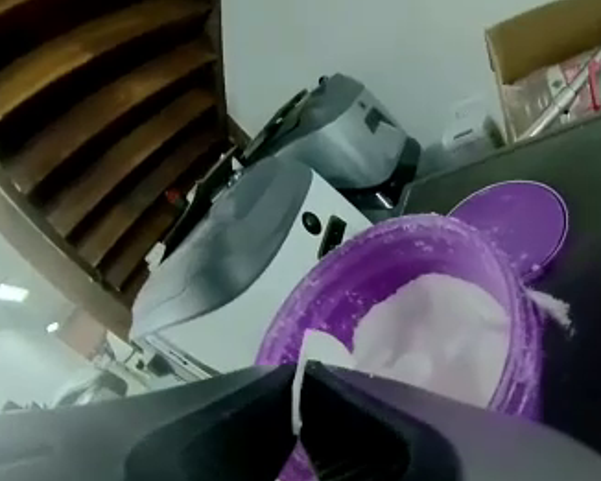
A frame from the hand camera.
I'd like to know how much farther the spot at pixel (x=183, y=269) is than the spot at pixel (x=377, y=338) from where the camera is. Answer: Behind the spot at pixel (x=377, y=338), at a greater camera distance, sits the spot at pixel (x=183, y=269), by 258 mm.
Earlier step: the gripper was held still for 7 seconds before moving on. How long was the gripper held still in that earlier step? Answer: It was held still for 7 seconds.
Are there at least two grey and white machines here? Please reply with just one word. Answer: Yes
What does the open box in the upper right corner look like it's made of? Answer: It looks like it's made of cardboard.
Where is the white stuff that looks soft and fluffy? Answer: It is inside the purple container.
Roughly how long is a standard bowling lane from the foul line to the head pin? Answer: It is about 60 feet, or roughly 18 metres, long.
